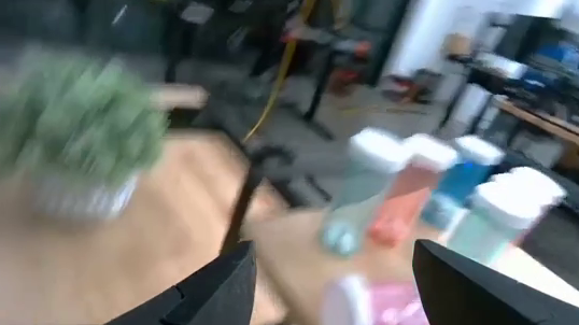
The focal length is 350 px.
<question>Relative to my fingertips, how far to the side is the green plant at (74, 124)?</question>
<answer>Around 194 mm left.</answer>
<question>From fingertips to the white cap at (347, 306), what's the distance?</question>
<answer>The white cap at (347, 306) is 50 mm away.</answer>
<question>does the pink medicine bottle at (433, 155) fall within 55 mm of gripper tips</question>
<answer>Nope</answer>
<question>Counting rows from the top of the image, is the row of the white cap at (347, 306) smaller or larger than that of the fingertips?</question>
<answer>The row number is larger for the white cap at (347, 306).</answer>
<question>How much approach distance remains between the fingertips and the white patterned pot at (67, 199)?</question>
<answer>Roughly 189 mm ahead of the tips.</answer>
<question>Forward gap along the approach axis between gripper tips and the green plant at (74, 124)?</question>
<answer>177 mm in the pointing direction.</answer>
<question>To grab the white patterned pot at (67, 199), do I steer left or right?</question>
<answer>My answer: left.</answer>
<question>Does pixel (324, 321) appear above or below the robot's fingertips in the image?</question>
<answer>In the image, pixel (324, 321) is below the robot's fingertips.</answer>
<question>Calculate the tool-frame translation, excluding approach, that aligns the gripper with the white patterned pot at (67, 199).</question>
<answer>The gripper should go 224 mm left and 56 mm down.</answer>
